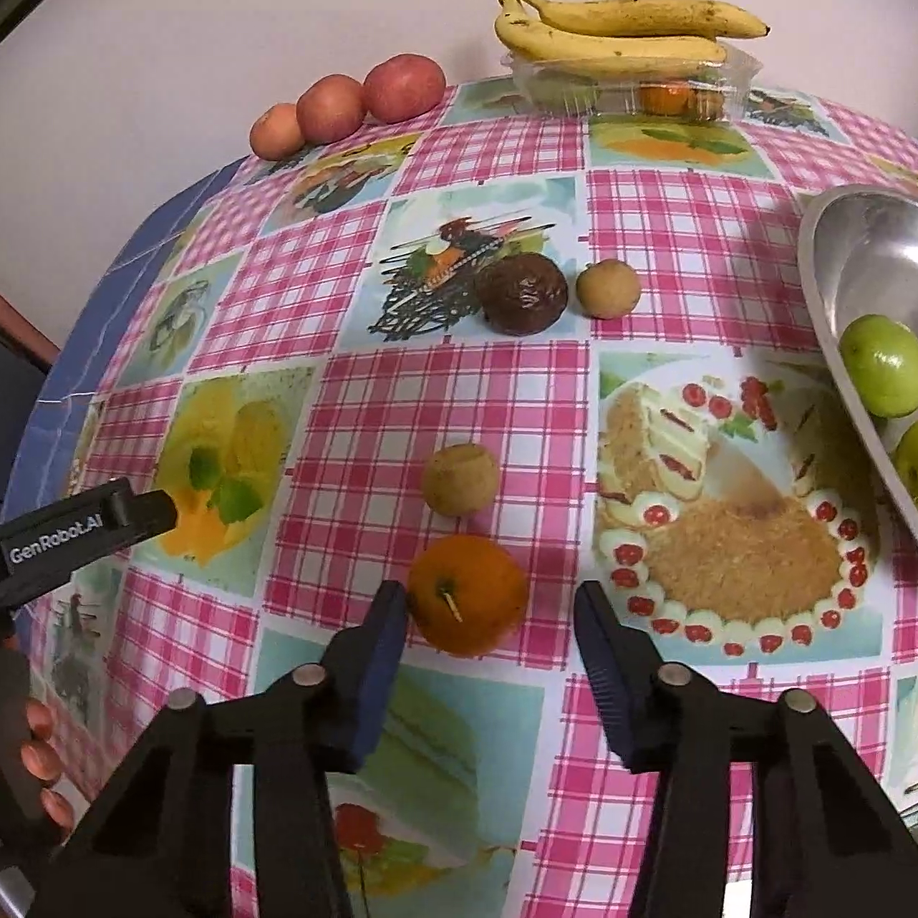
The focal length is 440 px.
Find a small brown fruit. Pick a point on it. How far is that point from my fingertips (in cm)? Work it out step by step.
Where the fingertips would meet: at (489, 600), depth ≈ 12.9 cm
Small brown fruit: at (462, 476), depth ≈ 13.9 cm
Forward = object depth - fingertip depth = 13.9 - 12.9 = 1.0 cm
Right of the fingertips ≈ -0.9 cm
Down from the fingertips ≈ -3.7 cm
Straight-line distance = sqrt(forward^2 + right^2 + down^2) = sqrt(1.0^2 + (-0.9)^2 + (-3.7)^2) = 3.9 cm
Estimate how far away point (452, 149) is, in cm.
24.9
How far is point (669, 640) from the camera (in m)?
0.124
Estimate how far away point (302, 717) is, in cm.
6.4
